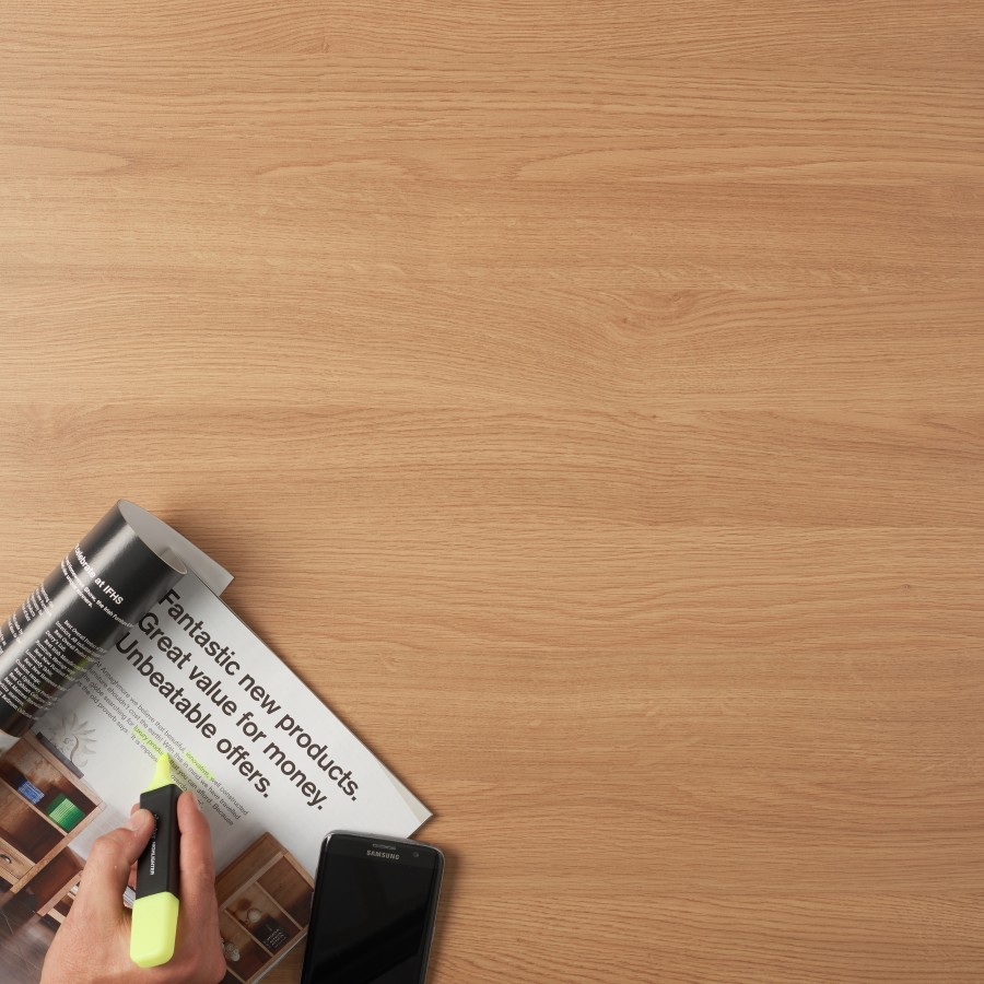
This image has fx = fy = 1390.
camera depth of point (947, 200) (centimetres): 82.2
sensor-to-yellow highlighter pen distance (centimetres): 75.9
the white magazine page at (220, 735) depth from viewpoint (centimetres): 79.9
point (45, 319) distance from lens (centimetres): 80.6
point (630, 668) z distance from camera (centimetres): 80.4
